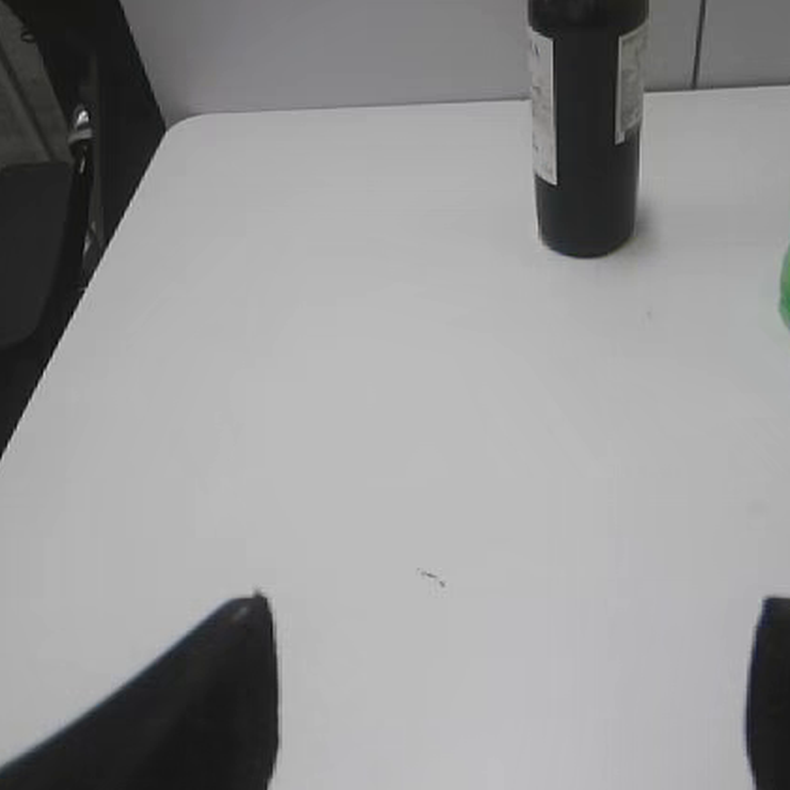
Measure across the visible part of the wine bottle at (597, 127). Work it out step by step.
True size ≈ 5.5 cm
Endpoints: (533, 127), (640, 127)
Size in pixels = 640 − 533 = 107 px
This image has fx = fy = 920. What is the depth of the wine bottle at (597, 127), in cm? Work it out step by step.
Depth = focal length × true size / size in pixels = 920 × 5.5 / 107 = 47.3 cm
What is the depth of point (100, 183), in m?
0.680
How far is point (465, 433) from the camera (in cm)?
43.0
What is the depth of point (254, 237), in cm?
54.3
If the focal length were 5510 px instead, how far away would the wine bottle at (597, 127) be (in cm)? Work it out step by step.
Depth = focal length × true size / size in pixels = 5510 × 5.5 / 107 = 283.2 cm
